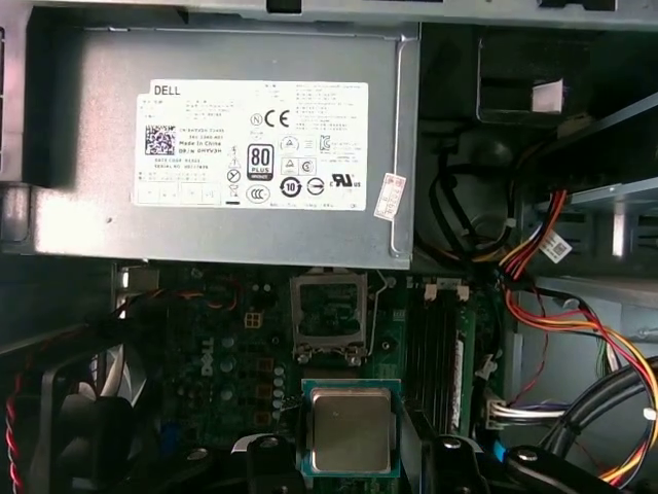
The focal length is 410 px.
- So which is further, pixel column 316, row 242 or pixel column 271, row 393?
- pixel column 271, row 393
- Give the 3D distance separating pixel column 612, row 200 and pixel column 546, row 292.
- 7.2 centimeters
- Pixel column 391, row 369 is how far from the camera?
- 27.8 centimeters
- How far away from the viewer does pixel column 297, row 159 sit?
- 13.5 centimeters
